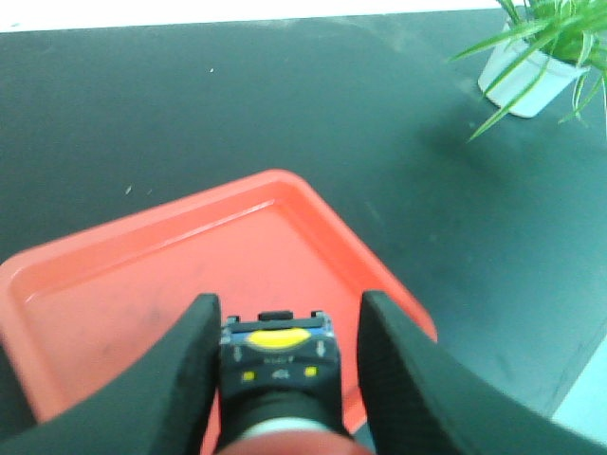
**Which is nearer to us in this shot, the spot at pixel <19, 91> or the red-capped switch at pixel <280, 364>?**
the red-capped switch at pixel <280, 364>

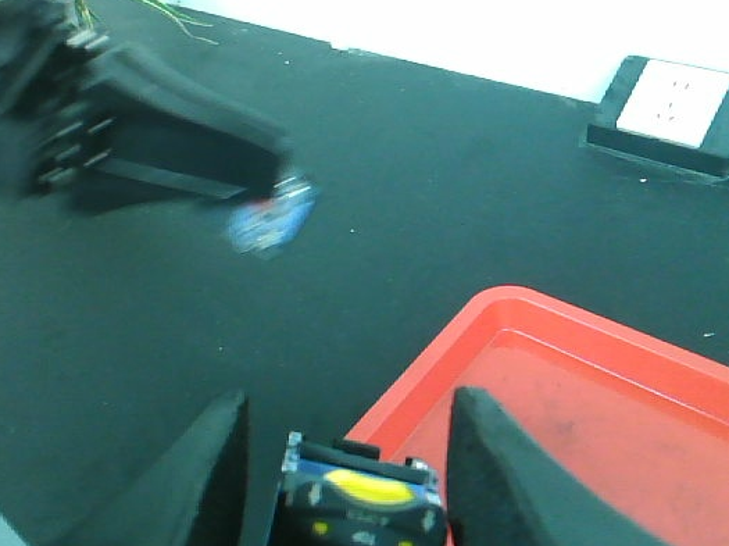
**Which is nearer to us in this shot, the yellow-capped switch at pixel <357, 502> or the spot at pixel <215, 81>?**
the yellow-capped switch at pixel <357, 502>

